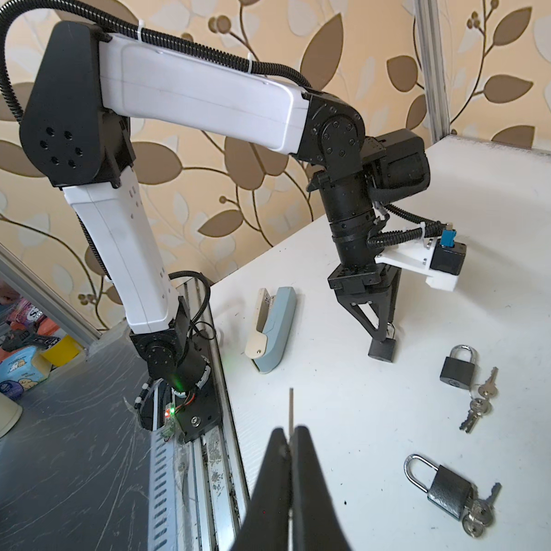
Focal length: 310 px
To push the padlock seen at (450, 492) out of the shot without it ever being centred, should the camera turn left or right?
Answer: left
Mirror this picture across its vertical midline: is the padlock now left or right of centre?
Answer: left
